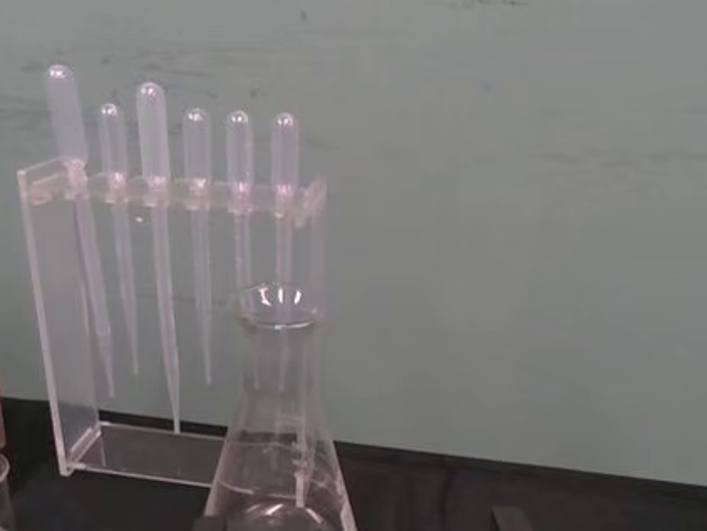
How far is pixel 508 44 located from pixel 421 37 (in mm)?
75

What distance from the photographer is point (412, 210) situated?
0.65 m

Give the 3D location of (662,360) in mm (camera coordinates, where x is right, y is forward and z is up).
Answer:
(306, 664, -95)

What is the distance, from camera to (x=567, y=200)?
0.63m

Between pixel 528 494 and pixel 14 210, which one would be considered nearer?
pixel 528 494

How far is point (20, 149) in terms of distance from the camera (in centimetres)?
68.8

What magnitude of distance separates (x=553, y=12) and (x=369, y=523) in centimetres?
44.5

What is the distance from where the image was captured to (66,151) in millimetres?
348

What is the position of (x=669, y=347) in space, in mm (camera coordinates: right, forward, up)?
(310, 659, -81)

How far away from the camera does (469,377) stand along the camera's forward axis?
2.293 feet

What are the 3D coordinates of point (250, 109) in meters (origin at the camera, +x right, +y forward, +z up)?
(-0.100, 0.641, 0.150)

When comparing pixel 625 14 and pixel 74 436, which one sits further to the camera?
pixel 625 14

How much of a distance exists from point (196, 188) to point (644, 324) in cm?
48.8

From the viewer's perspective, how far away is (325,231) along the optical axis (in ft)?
2.20

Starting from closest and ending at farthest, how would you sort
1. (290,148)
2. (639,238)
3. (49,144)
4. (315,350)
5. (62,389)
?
(315,350) → (290,148) → (62,389) → (639,238) → (49,144)

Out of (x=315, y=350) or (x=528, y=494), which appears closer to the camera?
(x=315, y=350)

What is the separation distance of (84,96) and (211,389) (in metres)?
0.33

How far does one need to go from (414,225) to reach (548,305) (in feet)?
0.51

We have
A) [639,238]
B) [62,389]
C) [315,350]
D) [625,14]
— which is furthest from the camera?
[639,238]

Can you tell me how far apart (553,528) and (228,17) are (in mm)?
504

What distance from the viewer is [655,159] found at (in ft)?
1.98

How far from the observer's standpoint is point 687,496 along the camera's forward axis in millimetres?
405

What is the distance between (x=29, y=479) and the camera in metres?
0.39
